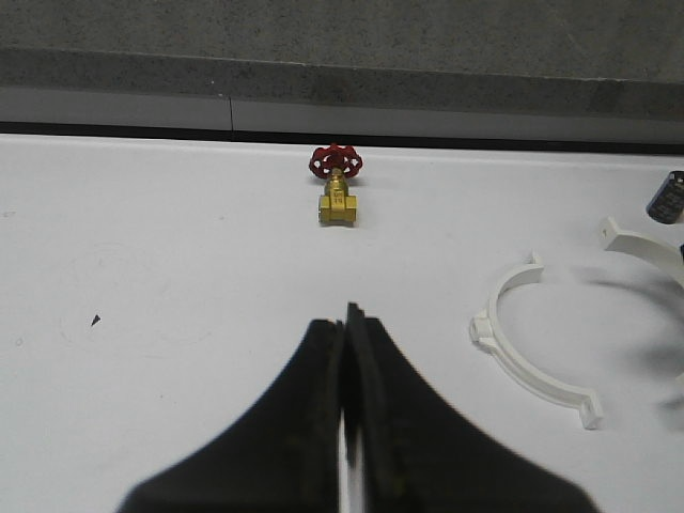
### Say the depth of pixel [154, 400].
Options: 71.8cm | 35.6cm
35.6cm

### What's the distance from my viewpoint to pixel [445, 361]?
Options: 39.6cm | 26.0cm
39.6cm

### What's the distance to pixel [159, 419] from the camera position?
Options: 58.5cm | 34.8cm | 98.3cm
34.8cm

### Using depth, how far is pixel [420, 142] from pixel [324, 93]?
Options: 7.4cm | 12.7cm
12.7cm

### What's farther from the viewpoint: pixel [81, 111] or pixel [531, 374]?
Options: pixel [81, 111] | pixel [531, 374]
pixel [81, 111]

